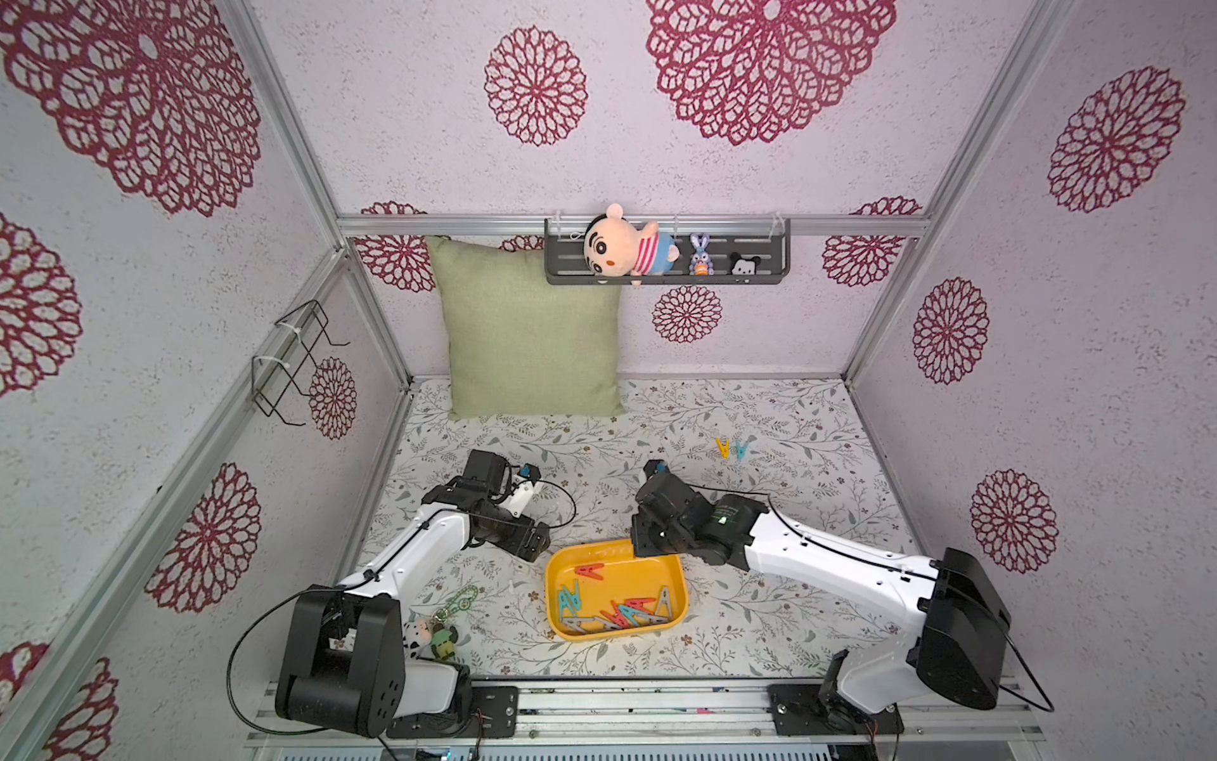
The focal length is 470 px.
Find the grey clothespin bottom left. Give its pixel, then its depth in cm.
(573, 623), 83.6 cm
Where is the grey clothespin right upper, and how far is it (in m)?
(665, 591), 0.871 m
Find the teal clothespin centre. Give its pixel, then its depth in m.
(629, 614), 0.845 m
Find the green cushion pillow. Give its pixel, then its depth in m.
(563, 337), 1.001 m
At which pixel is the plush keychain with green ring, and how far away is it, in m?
(444, 635), 0.820 m
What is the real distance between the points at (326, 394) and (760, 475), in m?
0.931
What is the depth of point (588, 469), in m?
1.063
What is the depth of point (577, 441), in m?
1.111
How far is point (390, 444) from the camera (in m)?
1.132
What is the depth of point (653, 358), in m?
1.259
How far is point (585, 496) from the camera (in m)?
1.019
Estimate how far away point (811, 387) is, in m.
1.227
